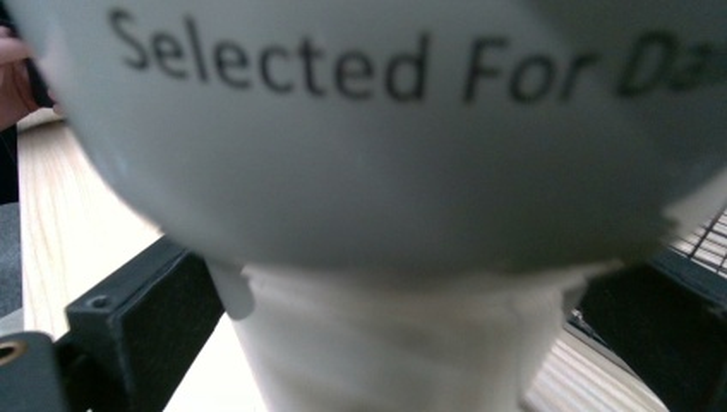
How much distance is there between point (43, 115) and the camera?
41.8cm

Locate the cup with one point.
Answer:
(395,198)

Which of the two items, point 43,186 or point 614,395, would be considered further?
point 43,186

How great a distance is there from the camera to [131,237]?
25.4 cm

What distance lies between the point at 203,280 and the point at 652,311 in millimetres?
87

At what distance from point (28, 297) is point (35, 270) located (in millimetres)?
25

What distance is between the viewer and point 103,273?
227 mm

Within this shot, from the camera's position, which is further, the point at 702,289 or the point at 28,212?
the point at 28,212

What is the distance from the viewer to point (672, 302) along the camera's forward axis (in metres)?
0.06

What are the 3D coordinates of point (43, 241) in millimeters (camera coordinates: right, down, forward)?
(-216, 24, 251)

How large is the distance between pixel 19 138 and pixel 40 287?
253mm

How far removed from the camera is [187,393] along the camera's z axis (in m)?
0.17

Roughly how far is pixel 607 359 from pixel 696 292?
0.15 meters

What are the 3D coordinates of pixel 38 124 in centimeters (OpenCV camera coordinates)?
(-35.2, -8.8, 40.1)

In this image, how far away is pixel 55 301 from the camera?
21.0 centimetres

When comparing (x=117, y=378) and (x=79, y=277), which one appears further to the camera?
(x=79, y=277)

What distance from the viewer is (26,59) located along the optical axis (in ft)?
1.13

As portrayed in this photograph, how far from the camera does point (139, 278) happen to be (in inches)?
2.53
